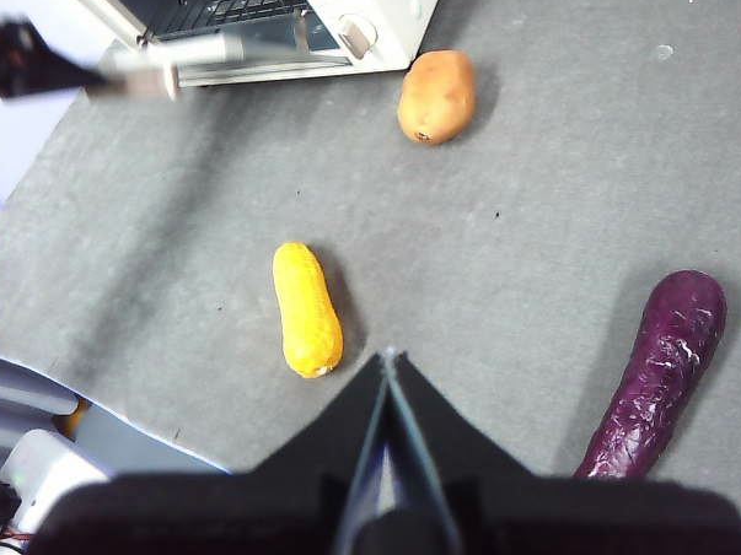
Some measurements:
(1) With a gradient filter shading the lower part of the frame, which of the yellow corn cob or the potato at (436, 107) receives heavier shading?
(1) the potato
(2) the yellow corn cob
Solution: 2
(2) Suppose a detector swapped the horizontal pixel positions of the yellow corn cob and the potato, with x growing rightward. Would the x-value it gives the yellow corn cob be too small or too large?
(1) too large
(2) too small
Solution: 1
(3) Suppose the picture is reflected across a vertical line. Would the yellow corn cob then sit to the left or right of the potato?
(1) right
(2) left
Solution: 1
